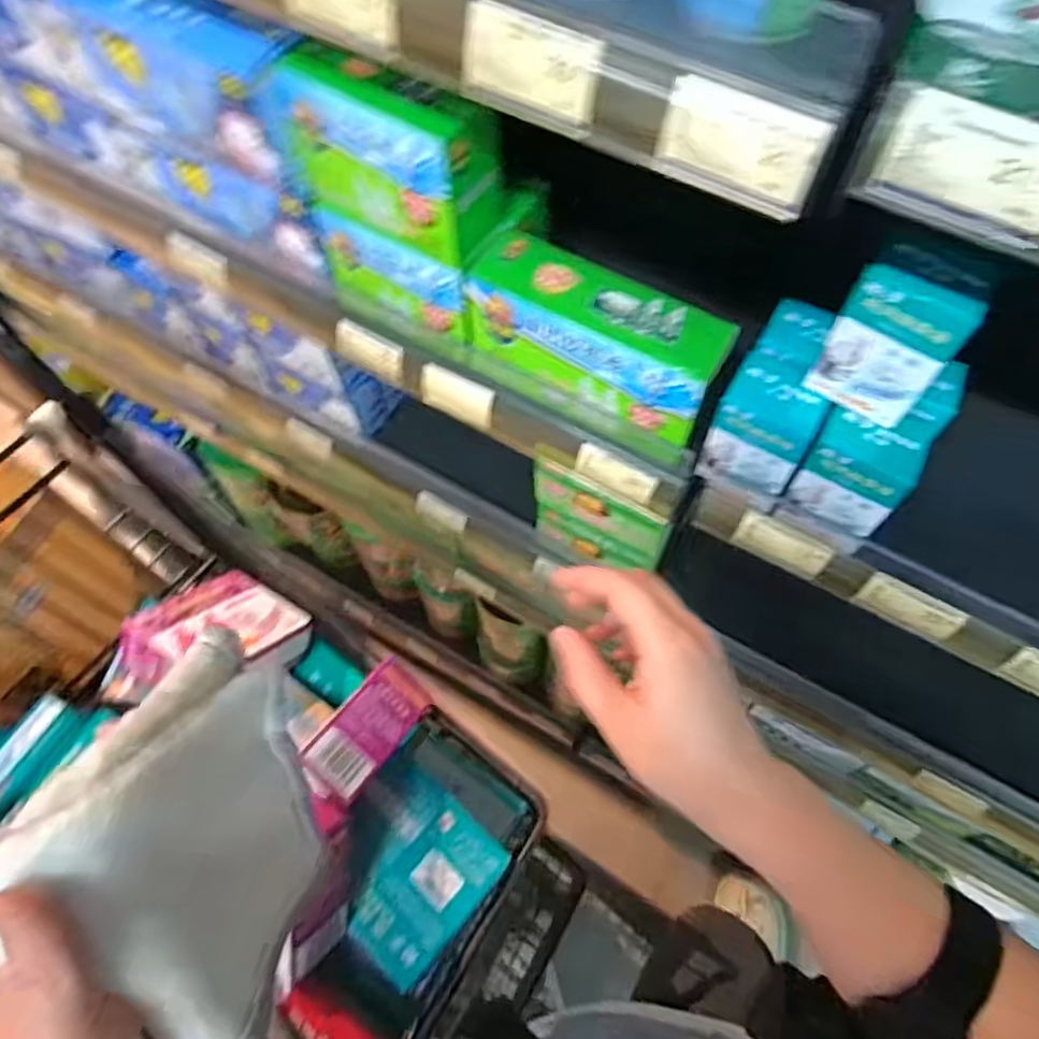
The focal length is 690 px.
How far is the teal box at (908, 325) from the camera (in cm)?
40.5
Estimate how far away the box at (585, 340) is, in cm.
51.8
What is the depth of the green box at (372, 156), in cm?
47.1
